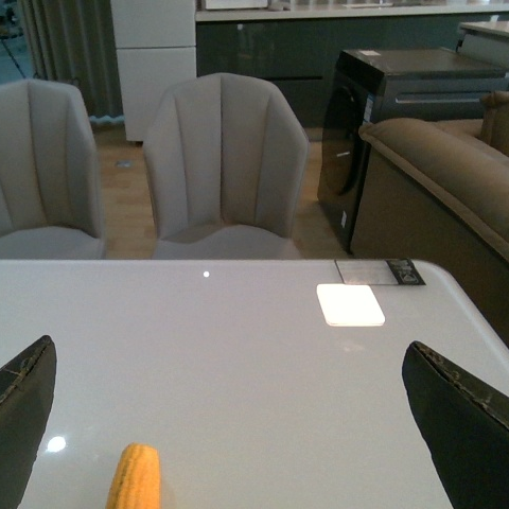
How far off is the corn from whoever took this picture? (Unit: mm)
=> 369
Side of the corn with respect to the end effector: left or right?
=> left
